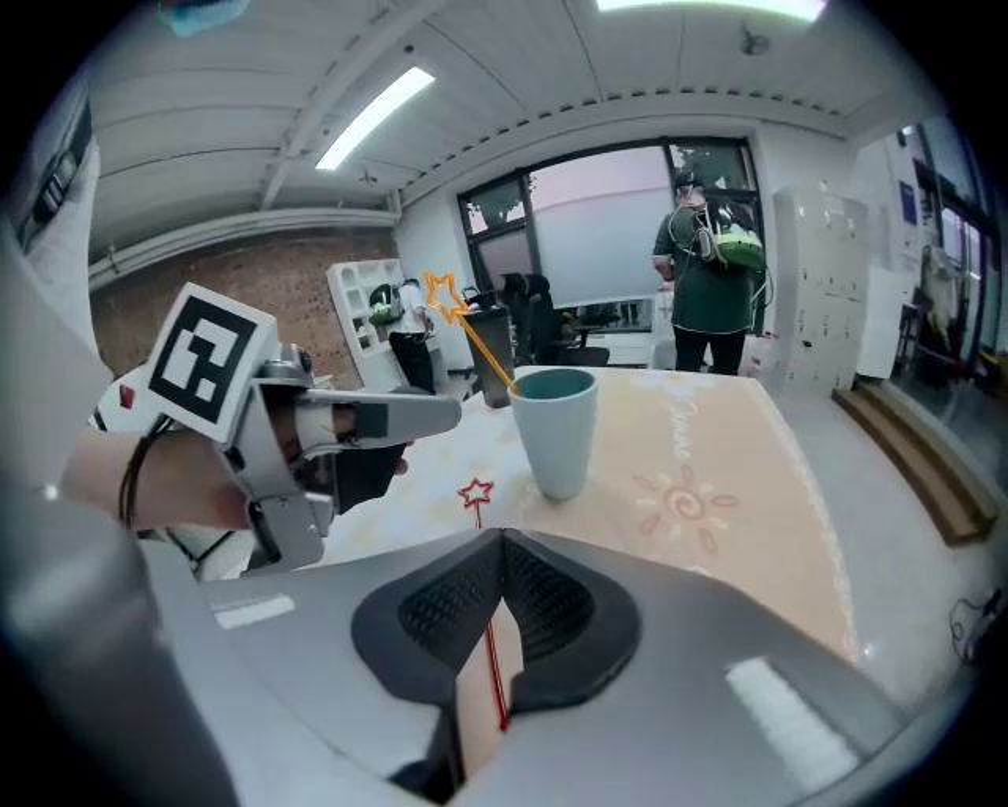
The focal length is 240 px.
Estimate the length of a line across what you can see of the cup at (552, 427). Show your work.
Actual span ~ 13.5 cm
Opposite edges: (552, 369), (552, 498)
Span in pixels = 498 - 369 = 129 px
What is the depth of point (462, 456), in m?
0.353
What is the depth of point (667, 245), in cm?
103.3
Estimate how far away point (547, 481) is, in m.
0.232
